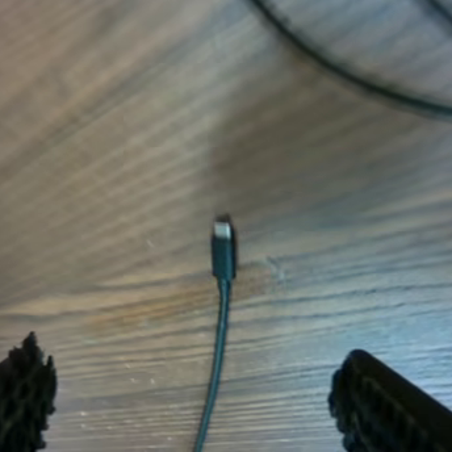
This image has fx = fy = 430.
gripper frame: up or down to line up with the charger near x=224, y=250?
Go down.
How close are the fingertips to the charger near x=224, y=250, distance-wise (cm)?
10.8 centimetres in a straight line.
